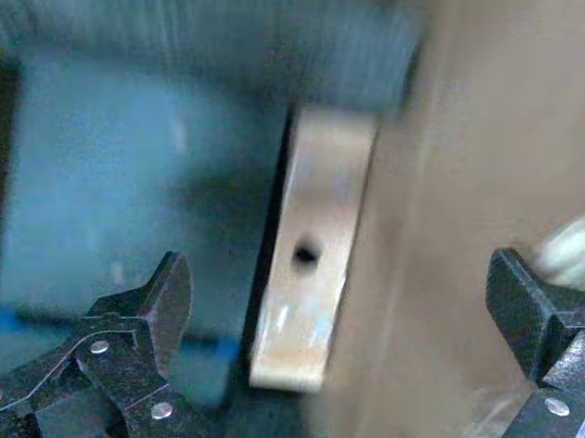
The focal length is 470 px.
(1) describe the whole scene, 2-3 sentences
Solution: Two black gripper jaws with silver screws reach in from the lower left and lower right. Between them is a long tan piece with a dark spot near its middle, next to a dark blue-grey area on the left and a plain brown surface on the right. The view is blurry, and something whitish is partly visible at the right edge.
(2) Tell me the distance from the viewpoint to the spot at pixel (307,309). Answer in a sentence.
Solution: The spot at pixel (307,309) has a depth from the camera of 31.9 centimetres.
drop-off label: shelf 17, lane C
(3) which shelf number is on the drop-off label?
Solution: The label says shelf 17.
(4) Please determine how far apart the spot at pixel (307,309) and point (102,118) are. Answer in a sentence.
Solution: The direct distance between the spot at pixel (307,309) and point (102,118) works out to 17.6 centimetres.
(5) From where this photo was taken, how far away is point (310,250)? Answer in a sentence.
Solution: Point (310,250) appears at a camera distance of 31.1 centimetres.
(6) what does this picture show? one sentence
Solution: A blurry gripper-camera view of a long tan piece with a dark spot on it, lying between a blue-grey area and a brown surface.
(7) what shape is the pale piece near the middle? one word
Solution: Rectangular
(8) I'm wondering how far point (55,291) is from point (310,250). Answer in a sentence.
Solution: Measured point to point, point (310,250) and point (55,291) are 16.3 centimetres apart.
